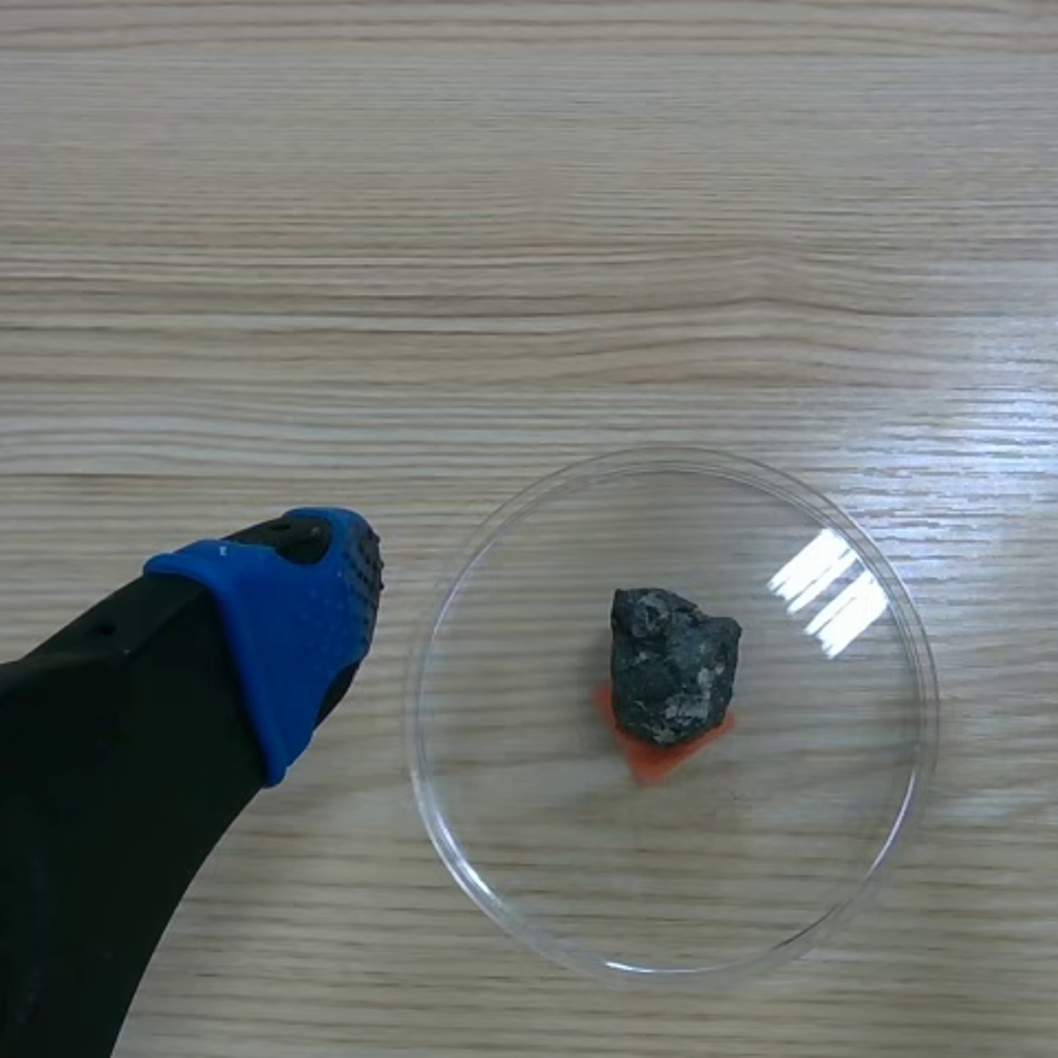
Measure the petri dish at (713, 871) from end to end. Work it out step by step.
Real size: about 9.9 cm
Edges: (671, 450), (671, 981)
Apparent size = 981 - 450 = 531 px
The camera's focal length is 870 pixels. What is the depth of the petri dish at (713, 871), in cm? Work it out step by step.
Depth = focal length * real size / apparent size = 870 * 9.9 / 531 = 16.2 cm
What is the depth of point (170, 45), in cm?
21.2
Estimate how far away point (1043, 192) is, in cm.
19.6
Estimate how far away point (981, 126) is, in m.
0.202
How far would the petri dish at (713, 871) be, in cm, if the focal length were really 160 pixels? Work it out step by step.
Depth = focal length * real size / apparent size = 160 * 9.9 / 531 = 3.0 cm
